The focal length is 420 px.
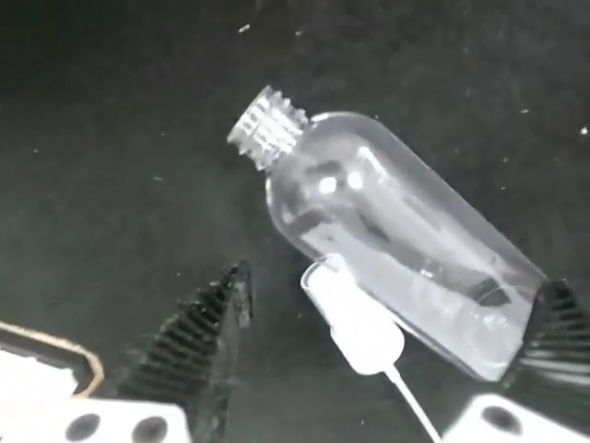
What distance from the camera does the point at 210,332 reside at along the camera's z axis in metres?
0.100

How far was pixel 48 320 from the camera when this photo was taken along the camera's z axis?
0.576 feet

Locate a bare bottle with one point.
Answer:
(395,231)

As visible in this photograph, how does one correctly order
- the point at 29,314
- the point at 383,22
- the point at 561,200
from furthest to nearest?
the point at 29,314, the point at 561,200, the point at 383,22

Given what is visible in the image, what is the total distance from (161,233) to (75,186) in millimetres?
34

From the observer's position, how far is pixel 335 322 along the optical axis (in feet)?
0.521

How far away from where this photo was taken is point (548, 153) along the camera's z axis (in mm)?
140

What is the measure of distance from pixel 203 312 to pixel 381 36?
0.095 metres

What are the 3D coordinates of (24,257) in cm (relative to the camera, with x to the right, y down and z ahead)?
(-10.3, 1.6, 16.3)

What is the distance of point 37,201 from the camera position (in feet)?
0.499

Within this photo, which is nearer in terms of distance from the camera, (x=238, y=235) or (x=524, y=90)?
(x=524, y=90)

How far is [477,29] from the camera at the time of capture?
0.125 metres

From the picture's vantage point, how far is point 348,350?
0.160 metres

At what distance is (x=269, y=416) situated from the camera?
19.6 centimetres

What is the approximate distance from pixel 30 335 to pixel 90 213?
0.068m

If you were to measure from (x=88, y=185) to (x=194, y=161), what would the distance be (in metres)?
0.039

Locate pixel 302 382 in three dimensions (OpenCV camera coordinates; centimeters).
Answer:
(0.6, 7.4, 18.6)

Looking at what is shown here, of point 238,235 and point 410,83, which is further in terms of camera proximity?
point 238,235
